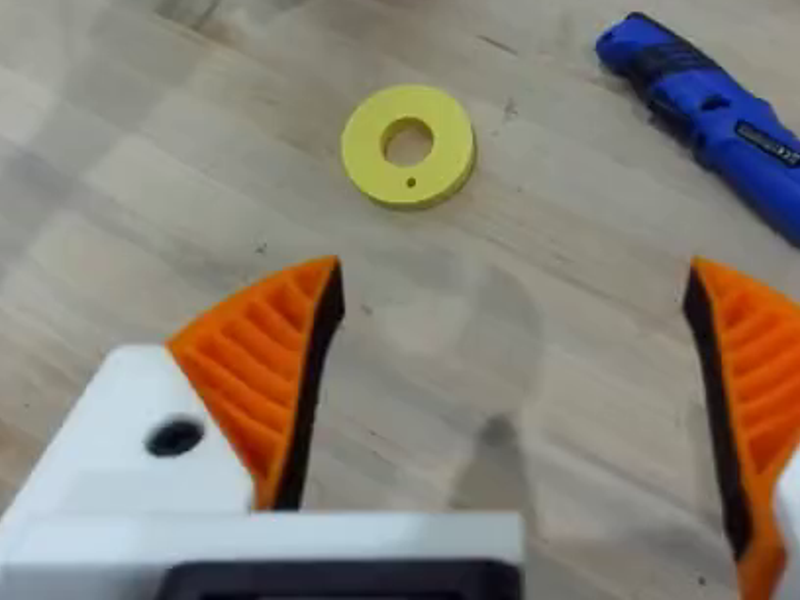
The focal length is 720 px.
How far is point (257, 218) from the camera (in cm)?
48.8
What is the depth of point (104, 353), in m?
0.466
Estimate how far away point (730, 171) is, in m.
0.442
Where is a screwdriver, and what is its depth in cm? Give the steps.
Location: (797, 191)
Edge pixels: (722, 175), (775, 114)
Size in the image = √((775 - 722)² + (175 - 114)²) = 81 px
Actual size ≈ 4.8 cm
Distance = focal length × actual size / size in the image = 720 × 4.8 / 81 = 42.7 cm
